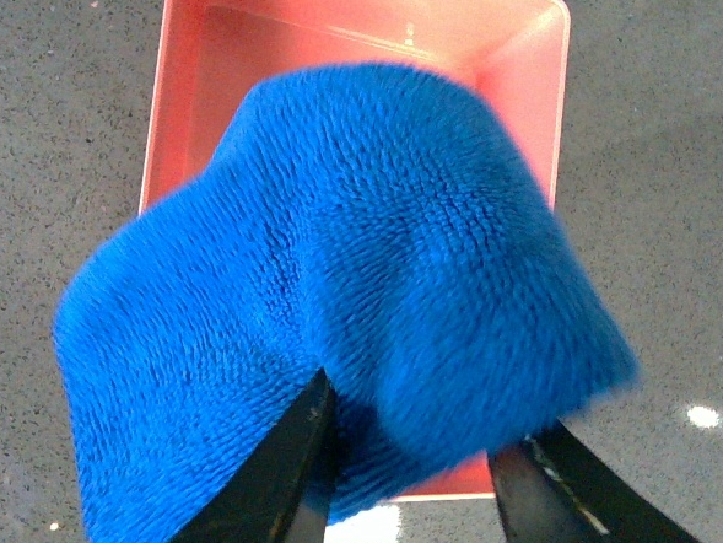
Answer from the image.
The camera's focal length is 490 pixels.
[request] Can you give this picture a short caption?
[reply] Blue cloth over a pink bin
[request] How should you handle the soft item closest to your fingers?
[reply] Pinch the fabric firmly and move it slowly so that it doesn't slip or snag on the container's rim.
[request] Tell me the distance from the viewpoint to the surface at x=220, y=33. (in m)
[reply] Around 0.337 m.
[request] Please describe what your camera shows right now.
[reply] A bright blue textured cloth hangs at my black gripper fingers above an open salmon-pink rectangular bin on a dark grey speckled surface.
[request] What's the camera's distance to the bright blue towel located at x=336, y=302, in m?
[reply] The depth is 0.093 m.
